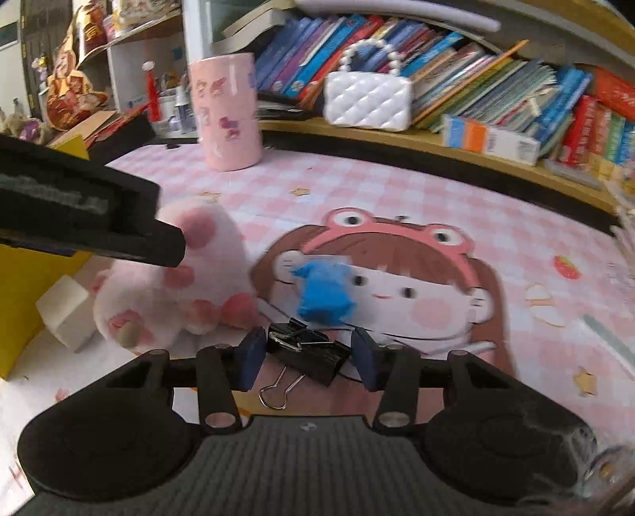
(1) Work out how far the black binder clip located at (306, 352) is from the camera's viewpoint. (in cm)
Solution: 14.3 centimeters
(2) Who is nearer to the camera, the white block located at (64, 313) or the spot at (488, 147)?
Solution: the white block located at (64, 313)
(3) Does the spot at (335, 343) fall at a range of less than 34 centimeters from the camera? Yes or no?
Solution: yes
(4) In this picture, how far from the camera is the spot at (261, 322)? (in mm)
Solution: 186 millimeters
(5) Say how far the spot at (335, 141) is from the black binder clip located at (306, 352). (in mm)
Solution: 380 millimeters
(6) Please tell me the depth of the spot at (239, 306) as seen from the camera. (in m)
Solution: 0.166 meters
